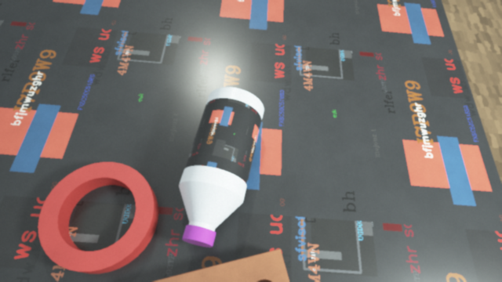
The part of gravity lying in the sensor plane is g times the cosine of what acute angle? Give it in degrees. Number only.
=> 62
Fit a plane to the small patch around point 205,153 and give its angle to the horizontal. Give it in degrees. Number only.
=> 21
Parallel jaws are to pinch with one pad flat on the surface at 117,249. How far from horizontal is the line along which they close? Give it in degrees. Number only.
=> 90
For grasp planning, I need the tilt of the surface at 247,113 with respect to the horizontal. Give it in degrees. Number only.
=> 33
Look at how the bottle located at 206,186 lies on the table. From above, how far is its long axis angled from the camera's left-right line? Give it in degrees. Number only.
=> 78
